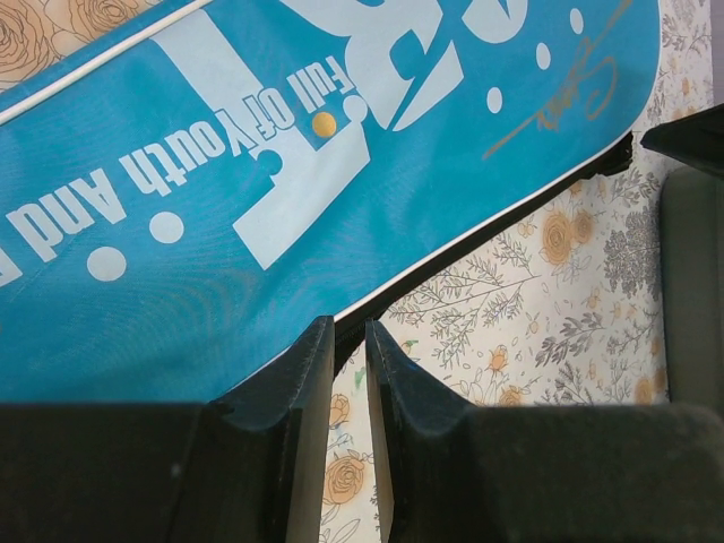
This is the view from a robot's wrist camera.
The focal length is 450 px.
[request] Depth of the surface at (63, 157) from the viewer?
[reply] 16.3 cm.
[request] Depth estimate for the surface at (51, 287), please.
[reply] 16.1 cm.
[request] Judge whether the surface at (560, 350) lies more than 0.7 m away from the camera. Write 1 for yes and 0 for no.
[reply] 0
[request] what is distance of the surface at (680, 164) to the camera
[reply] 49.9 cm.
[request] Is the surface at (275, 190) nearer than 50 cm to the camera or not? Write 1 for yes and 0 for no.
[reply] 1
